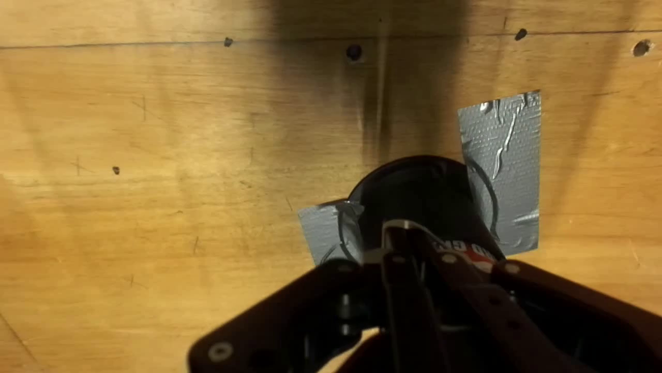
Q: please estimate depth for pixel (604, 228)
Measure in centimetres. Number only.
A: 27.9
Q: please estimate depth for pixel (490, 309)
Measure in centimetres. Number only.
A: 9.4
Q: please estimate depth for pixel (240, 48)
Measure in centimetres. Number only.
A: 20.8
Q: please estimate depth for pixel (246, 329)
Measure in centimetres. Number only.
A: 9.2
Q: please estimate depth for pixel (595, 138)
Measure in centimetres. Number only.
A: 24.0
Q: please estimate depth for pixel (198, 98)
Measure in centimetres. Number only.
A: 22.3
